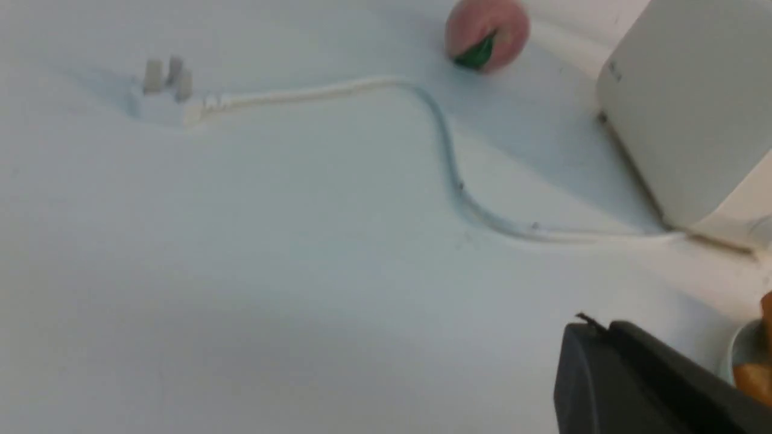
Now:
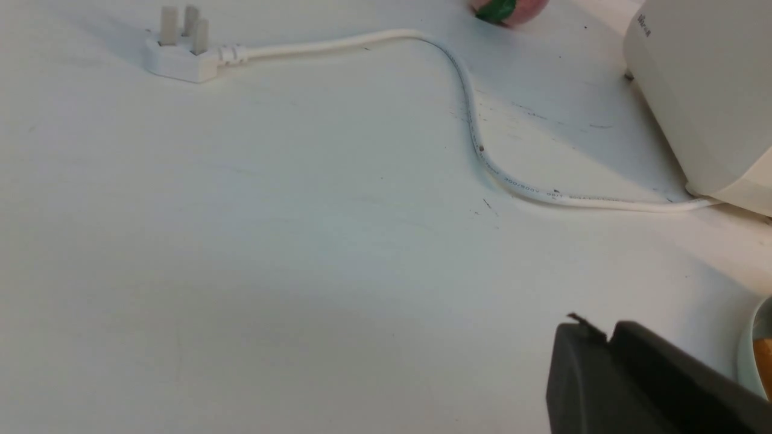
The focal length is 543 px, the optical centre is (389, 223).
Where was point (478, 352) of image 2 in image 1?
[463, 386]
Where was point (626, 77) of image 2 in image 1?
[600, 118]
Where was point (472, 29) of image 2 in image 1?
[450, 74]
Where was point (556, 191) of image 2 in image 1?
[536, 226]
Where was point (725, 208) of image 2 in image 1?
[701, 239]
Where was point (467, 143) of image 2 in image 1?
[447, 181]
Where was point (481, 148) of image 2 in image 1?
[461, 186]
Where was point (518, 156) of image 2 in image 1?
[498, 193]
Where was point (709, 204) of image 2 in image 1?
[685, 235]
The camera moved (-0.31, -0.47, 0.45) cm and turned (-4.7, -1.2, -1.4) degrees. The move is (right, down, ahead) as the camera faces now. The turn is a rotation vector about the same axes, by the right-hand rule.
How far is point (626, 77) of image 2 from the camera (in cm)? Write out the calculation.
In image 1: (600, 118)
Lens distortion: small
Corrected for the turn = (600, 118) rotated by (4.7, 1.2, 1.4) degrees = (621, 75)
Parallax in x = 621 − 626 = -5 px, too small to triangulate
Depth by eye ≈ 53.3 cm
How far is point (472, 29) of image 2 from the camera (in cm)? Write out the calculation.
In image 1: (450, 74)
Lens distortion: small
Corrected for the turn = (450, 74) rotated by (4.7, 1.2, 1.4) degrees = (468, 26)
Parallax in x = 468 − 472 = -4 px, too small to triangulate
Depth by eye ≈ 48.5 cm
